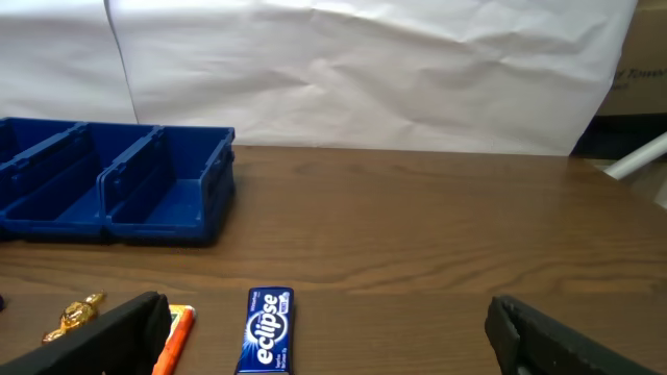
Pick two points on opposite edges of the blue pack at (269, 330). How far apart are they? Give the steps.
Actual size ≈ 3.6 cm
Opposite edges: (245, 330), (293, 331)
Size in pixels = √((293 - 245)² + (331 - 330)²) = 48 px
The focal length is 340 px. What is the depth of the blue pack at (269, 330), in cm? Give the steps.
Distance from the camera = focal length × actual size / size in pixels = 340 × 3.6 / 48 = 25.5 cm
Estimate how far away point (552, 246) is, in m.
0.415
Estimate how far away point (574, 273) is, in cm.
37.3
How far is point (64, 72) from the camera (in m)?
0.528
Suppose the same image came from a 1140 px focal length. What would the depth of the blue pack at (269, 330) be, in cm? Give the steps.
Distance from the camera = focal length × actual size / size in pixels = 1140 × 3.6 / 48 = 85.5 cm
